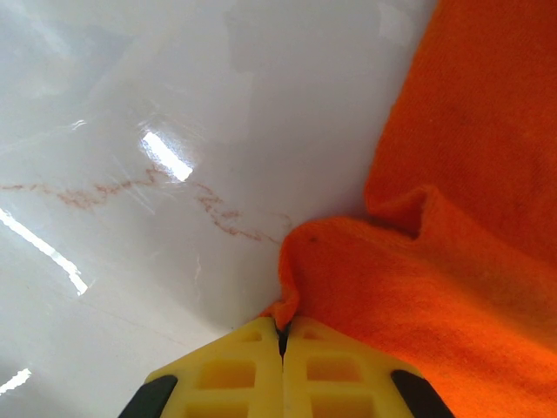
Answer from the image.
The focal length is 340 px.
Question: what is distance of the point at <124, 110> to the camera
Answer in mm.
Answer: 72 millimetres

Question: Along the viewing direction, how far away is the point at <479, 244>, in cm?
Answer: 7.4 centimetres

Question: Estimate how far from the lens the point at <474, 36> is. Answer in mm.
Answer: 62 millimetres

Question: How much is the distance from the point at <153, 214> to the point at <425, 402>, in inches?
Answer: 2.6 inches

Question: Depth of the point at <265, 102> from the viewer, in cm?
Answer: 7.0 centimetres

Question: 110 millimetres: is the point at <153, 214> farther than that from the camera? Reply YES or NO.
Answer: NO

